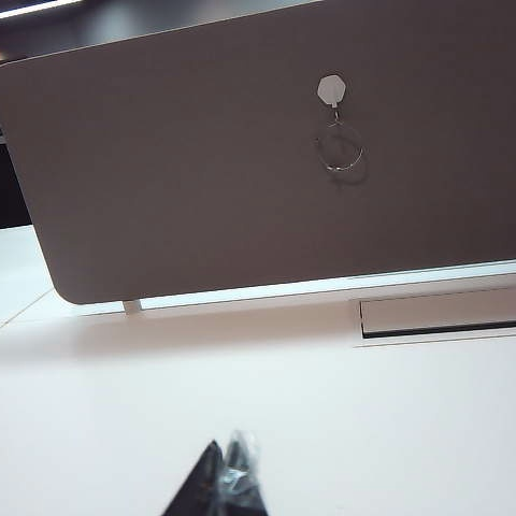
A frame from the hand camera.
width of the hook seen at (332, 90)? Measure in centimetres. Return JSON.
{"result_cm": 3.0}

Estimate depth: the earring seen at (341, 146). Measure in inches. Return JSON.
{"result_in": 22.5}

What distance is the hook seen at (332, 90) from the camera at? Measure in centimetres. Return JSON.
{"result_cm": 55.2}

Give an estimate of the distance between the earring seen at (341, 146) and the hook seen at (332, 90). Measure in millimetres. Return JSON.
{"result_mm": 63}

